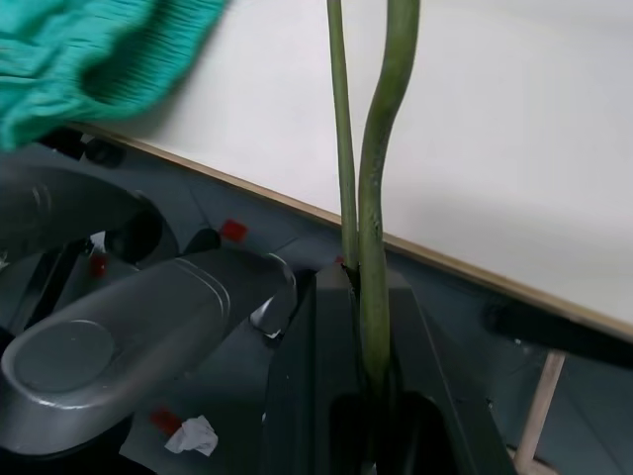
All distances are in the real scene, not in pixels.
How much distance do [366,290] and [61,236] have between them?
0.496 m

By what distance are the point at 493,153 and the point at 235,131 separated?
0.096 meters

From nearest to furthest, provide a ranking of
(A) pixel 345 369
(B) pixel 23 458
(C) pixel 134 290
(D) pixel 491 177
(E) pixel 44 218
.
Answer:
(A) pixel 345 369
(D) pixel 491 177
(B) pixel 23 458
(C) pixel 134 290
(E) pixel 44 218

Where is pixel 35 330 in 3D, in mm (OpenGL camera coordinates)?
(-189, -64, -265)

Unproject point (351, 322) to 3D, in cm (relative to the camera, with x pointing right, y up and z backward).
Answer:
(0.7, -1.5, -6.9)

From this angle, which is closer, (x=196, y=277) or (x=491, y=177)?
(x=491, y=177)

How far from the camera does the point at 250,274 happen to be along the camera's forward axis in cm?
43.5

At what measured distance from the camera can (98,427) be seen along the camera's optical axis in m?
0.254

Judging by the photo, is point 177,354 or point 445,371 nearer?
point 445,371

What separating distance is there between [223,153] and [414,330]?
113 millimetres

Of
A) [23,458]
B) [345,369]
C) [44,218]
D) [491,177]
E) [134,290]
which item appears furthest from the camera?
[44,218]

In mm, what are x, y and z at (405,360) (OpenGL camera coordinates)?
(15, -20, -62)

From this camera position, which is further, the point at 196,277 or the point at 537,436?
the point at 537,436

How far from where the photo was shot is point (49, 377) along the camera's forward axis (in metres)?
0.242

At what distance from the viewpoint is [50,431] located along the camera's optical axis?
0.777 ft

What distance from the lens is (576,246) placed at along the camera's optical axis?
129 millimetres

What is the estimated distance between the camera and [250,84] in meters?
0.156

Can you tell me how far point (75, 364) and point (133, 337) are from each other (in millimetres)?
39

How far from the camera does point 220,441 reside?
31.96 inches

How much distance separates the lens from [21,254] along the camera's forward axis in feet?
1.347

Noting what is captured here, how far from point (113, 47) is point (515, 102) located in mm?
147

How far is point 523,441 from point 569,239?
2.191ft

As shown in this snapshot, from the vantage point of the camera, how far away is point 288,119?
153 millimetres
